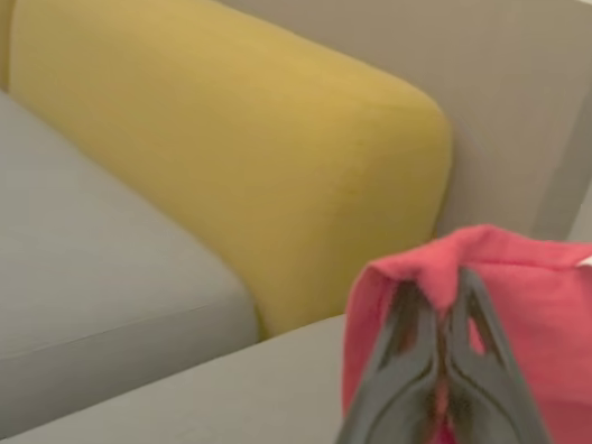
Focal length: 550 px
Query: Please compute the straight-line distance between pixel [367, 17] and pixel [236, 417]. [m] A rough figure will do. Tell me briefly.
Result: They're about 0.88 m apart.
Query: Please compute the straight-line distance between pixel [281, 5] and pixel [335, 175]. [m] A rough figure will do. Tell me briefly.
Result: They're about 0.66 m apart.
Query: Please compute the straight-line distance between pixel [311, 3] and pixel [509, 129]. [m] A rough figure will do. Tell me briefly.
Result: They're about 0.57 m apart.
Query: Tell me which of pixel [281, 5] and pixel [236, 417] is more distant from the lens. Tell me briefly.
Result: Probably pixel [281, 5].
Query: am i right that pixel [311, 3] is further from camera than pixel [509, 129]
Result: Yes
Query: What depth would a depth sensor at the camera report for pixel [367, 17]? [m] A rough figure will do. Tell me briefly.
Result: Depth: 1.15 m.
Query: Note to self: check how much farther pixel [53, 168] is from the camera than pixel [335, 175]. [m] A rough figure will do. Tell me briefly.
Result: by 0.23 m
